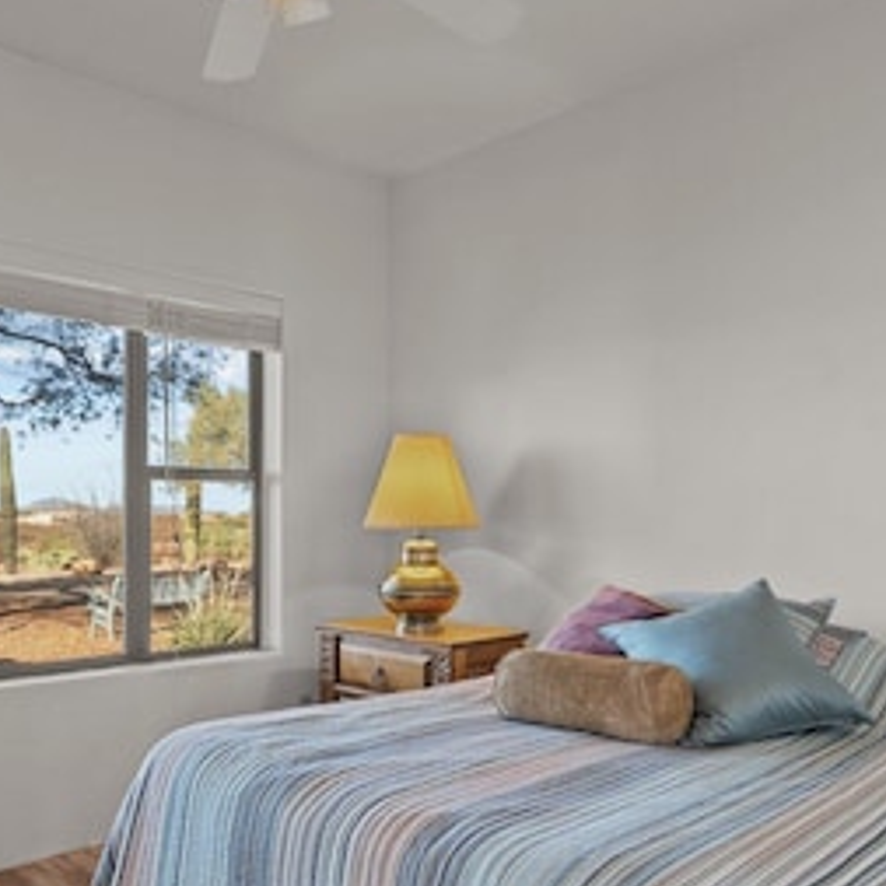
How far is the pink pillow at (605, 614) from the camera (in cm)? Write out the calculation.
Opposite edges: (541, 647), (670, 608)
Real size: about 36.2 cm
Size in pixels = sqrt((670 - 541)^2 + (647 - 608)^2) = 135 px
Focal length: about 950 px
Distance from the camera = focal length * real size / size in pixels = 950 * 36.2 / 135 = 254.7 cm
